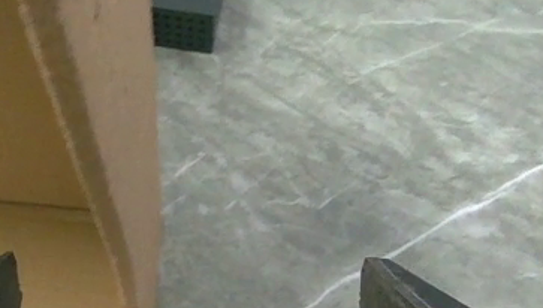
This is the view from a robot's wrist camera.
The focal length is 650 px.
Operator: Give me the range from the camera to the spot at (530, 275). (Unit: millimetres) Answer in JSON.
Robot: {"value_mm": 258}
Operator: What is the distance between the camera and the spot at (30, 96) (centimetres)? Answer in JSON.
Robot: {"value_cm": 17.0}
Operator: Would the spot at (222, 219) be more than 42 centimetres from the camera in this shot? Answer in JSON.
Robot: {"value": false}
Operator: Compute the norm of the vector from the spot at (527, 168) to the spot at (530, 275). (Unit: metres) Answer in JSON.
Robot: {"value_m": 0.050}
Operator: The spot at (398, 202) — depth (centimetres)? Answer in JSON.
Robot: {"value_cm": 26.8}
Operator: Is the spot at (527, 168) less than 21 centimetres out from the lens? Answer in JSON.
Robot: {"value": false}
